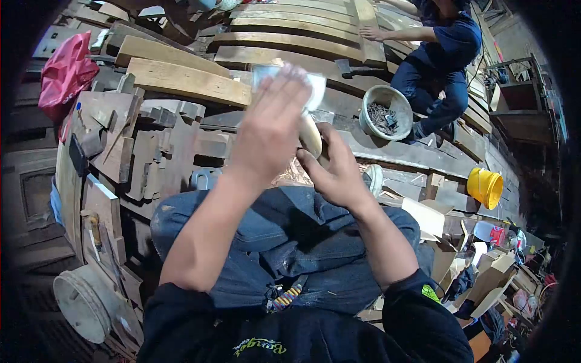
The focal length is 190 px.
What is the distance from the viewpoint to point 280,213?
15.99 inches

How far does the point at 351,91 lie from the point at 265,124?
884mm

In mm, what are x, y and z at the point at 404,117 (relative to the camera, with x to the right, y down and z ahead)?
(599, -352, 772)

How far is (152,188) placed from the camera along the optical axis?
494 mm

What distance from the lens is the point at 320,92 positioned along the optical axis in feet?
0.688

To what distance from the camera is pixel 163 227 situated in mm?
259

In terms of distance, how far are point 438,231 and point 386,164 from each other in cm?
52.3

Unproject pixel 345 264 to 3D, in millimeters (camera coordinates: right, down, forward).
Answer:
(129, 177, 380)

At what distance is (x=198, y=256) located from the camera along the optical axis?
223mm

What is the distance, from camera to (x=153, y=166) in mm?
471

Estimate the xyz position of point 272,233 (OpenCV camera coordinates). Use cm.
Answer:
(-3.2, 10.0, 38.3)

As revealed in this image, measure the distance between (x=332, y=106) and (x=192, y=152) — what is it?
2.479 feet

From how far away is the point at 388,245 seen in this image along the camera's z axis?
252 mm

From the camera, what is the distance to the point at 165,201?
292 mm

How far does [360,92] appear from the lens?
2.855 feet
